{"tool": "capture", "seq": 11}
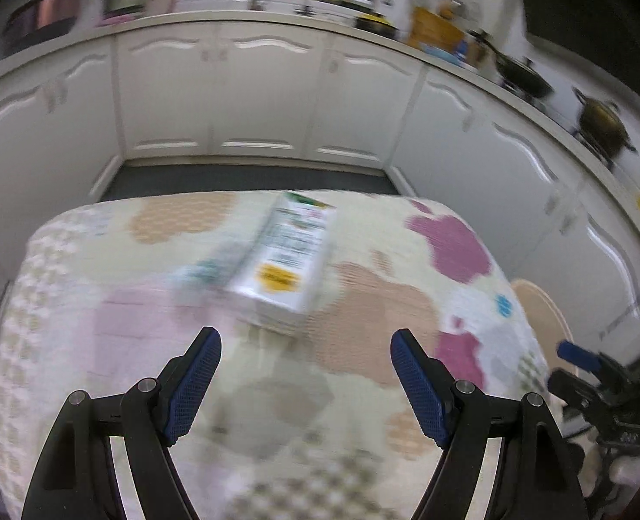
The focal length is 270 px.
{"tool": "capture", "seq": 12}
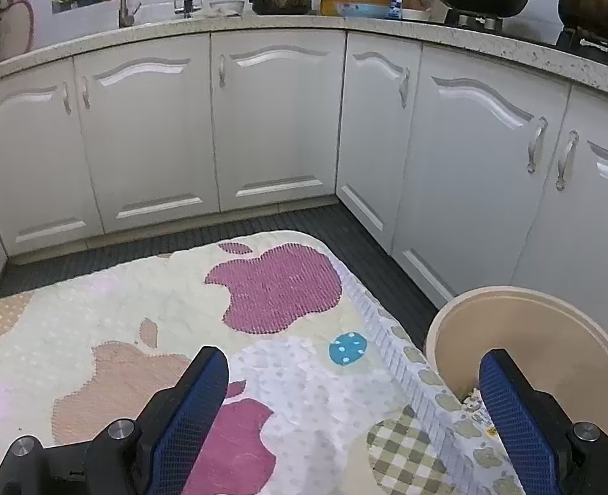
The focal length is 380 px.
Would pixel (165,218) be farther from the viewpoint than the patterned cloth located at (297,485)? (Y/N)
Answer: Y
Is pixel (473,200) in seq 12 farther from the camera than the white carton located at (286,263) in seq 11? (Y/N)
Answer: Y
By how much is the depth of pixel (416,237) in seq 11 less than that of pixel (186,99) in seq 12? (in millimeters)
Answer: 835 mm
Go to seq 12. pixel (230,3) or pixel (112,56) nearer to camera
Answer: pixel (112,56)
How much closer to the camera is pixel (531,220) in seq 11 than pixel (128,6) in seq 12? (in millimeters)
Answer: 644 mm
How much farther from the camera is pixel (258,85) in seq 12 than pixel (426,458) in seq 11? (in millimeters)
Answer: 1051 mm
